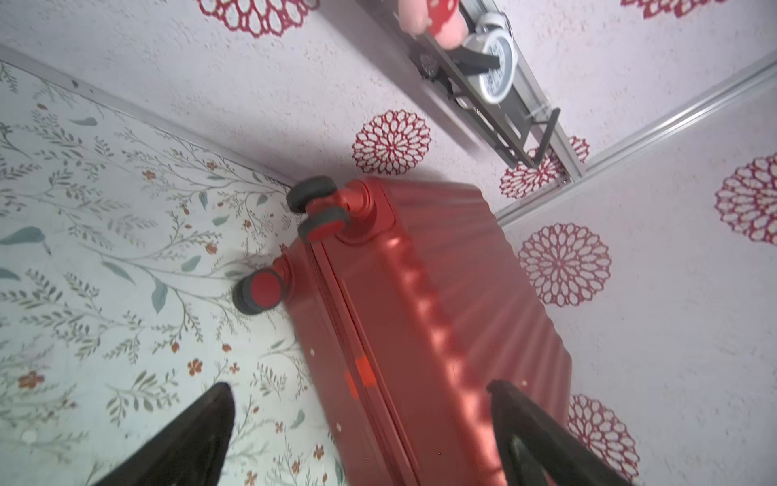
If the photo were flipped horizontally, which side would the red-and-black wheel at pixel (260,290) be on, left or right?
Right.

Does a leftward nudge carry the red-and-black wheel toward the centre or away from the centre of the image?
Away from the centre.

